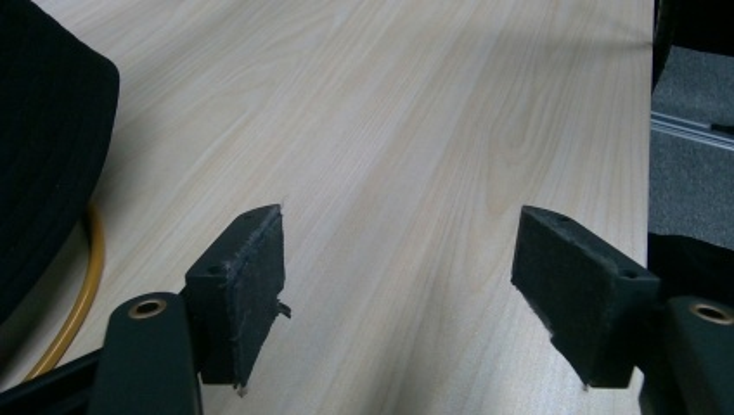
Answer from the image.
Input: Is the surface at x=501, y=338 more than 25 cm from where the picture was taken?
A) Yes
B) No
Output: B)
Input: What distance separates the surface at x=250, y=393 from the camera?
A) 9.8 cm
B) 20.5 cm
C) 14.1 cm
Output: C)
Input: What depth would a depth sensor at the camera report for the surface at x=463, y=80?
A) 81.4 cm
B) 25.3 cm
C) 45.3 cm
D) 146.2 cm
Output: B)
